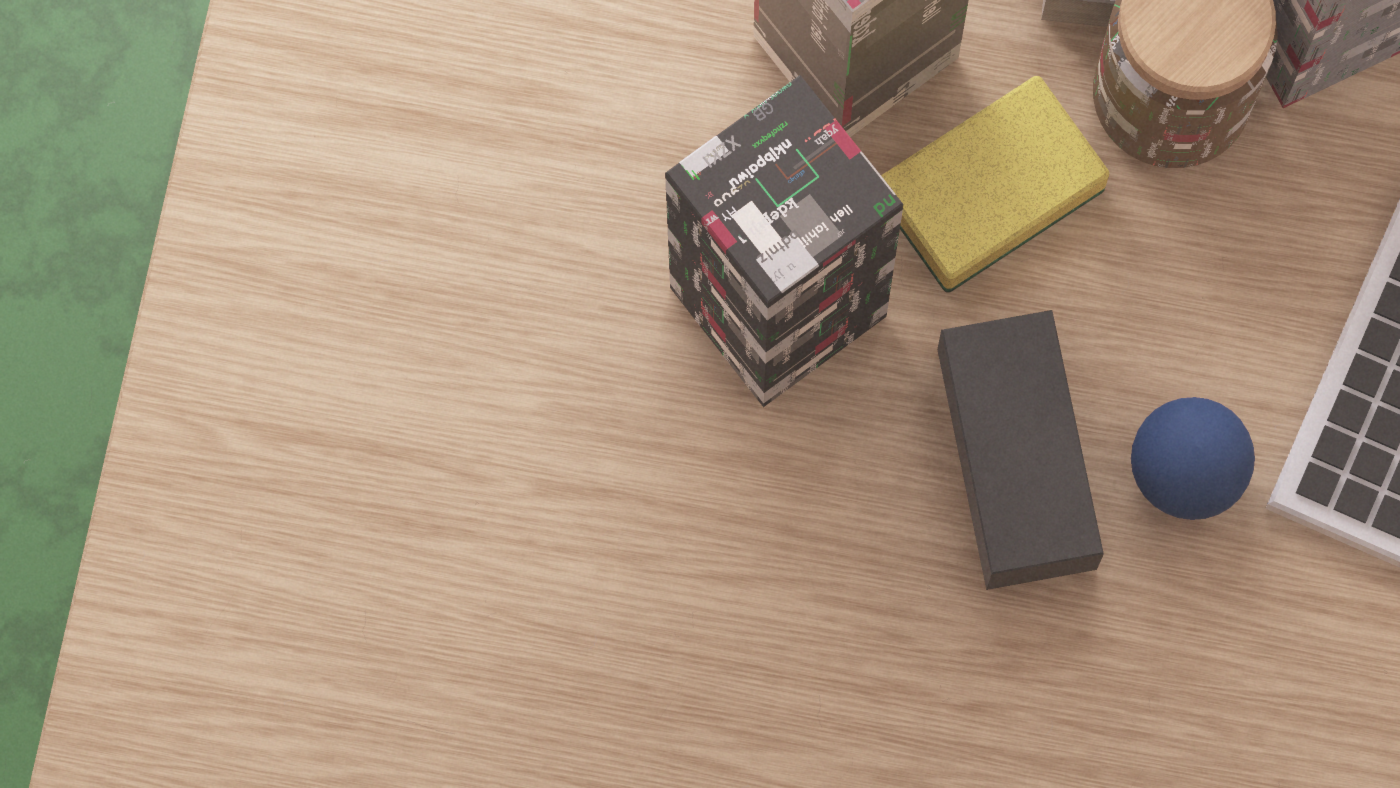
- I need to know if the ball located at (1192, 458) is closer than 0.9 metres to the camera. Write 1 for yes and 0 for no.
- 0
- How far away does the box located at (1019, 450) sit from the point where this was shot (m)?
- I'd say 1.92 metres.
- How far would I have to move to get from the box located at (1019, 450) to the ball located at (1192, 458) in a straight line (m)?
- Around 0.08 metres, point to point.
